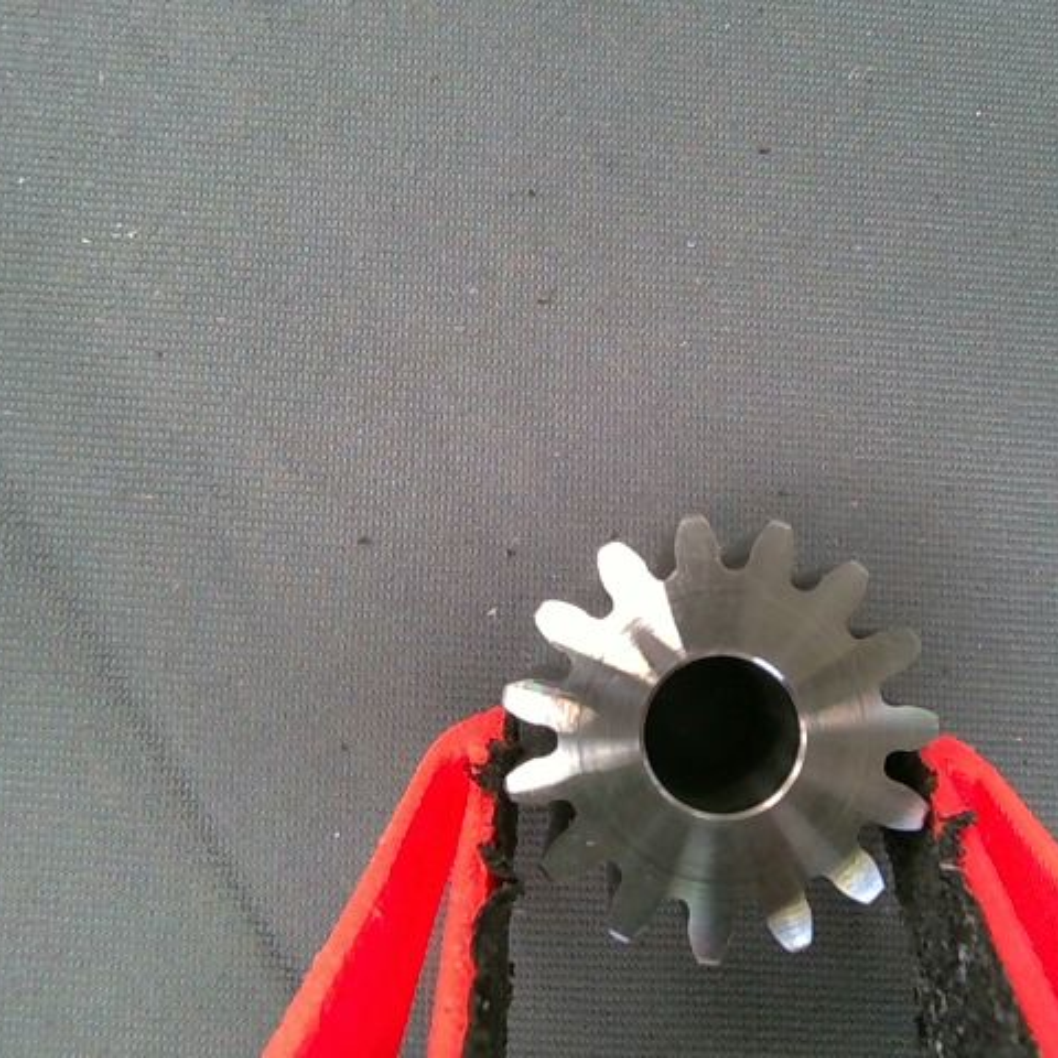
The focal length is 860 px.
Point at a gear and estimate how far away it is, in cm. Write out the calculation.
Pixel: (671, 750)
Endpoints: (509, 774), (894, 707)
Span in pixels = √((894 − 509)² + (774 − 707)²) = 391 px
Real span ≈ 3.8 cm
Distance from the camera = focal length × real span ÷ span in pixels = 860 × 3.8 ÷ 391 = 8.4 cm
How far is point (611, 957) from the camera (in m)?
0.111
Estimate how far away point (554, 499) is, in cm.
11.6
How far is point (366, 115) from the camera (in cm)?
11.7
